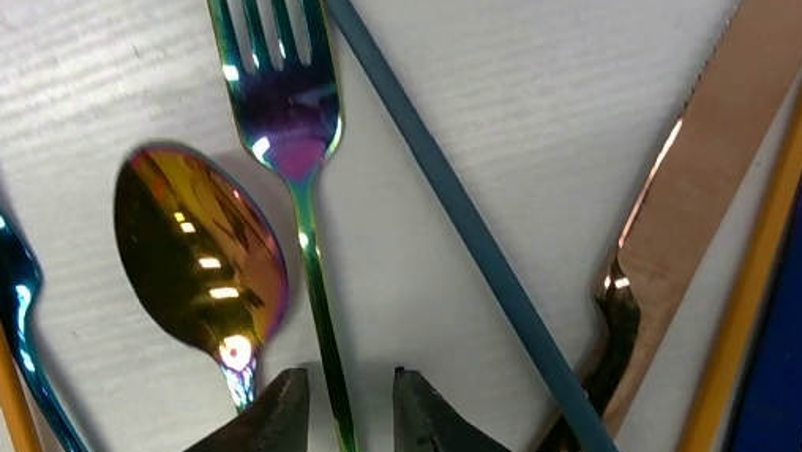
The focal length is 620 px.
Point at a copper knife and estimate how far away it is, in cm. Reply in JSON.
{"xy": [709, 149], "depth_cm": 13.3}
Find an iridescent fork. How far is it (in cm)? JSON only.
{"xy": [288, 116], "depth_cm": 13.3}
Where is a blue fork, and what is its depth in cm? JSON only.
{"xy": [11, 266], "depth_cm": 14.3}
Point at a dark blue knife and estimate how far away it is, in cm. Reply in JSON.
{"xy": [787, 369], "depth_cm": 14.5}
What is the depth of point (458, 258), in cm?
14.3
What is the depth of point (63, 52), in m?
0.134
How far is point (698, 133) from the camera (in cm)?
13.3
